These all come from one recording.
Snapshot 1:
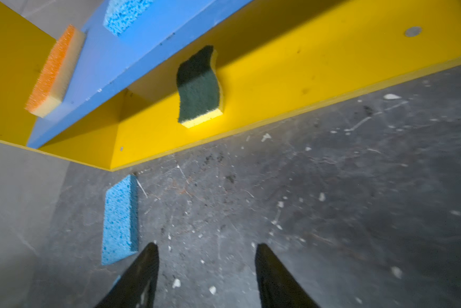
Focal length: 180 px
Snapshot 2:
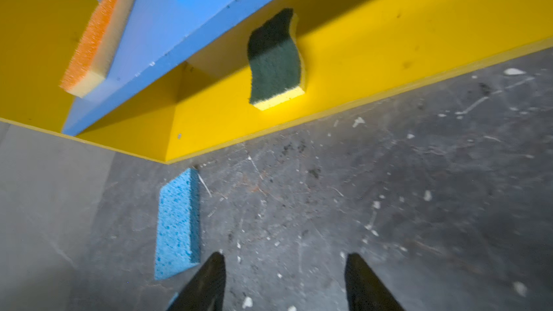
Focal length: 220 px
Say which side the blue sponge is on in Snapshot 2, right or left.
left

